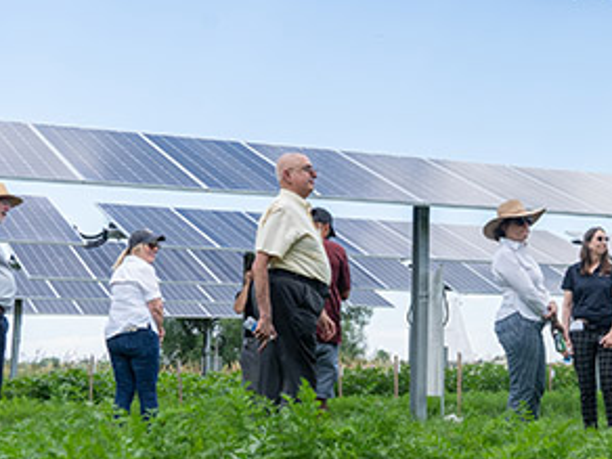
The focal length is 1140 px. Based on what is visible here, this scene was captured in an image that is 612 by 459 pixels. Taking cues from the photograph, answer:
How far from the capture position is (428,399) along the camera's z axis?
12530mm

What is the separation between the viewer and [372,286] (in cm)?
1872

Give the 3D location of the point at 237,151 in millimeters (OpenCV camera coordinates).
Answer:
(-789, -929, 13970)

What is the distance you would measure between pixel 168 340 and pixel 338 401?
42809 millimetres

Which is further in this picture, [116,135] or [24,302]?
[24,302]

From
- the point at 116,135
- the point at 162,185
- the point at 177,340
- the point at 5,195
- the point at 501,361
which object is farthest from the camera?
the point at 177,340

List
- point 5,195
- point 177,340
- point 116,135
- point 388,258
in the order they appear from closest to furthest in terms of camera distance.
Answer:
point 5,195, point 116,135, point 388,258, point 177,340

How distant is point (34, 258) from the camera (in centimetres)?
2121

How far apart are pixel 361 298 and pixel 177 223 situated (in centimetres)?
382

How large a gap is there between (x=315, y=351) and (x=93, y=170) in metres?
6.08

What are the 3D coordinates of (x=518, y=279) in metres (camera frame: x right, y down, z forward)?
(1.79, 0.42, 9.44)

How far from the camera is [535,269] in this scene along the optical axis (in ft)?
31.5

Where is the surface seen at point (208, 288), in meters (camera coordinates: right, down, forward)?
(-1.80, 1.12, 22.15)

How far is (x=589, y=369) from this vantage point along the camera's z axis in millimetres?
9357

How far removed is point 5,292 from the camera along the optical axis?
8.22 meters

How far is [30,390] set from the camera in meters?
23.7

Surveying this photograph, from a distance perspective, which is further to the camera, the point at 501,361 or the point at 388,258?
the point at 501,361

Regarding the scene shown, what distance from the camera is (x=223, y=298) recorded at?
73.3 feet

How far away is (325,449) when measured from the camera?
13.9 ft

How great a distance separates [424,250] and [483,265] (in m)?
12.0

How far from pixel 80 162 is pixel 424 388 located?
4.52 meters

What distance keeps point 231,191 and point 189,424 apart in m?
7.51

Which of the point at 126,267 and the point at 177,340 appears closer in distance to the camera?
the point at 126,267
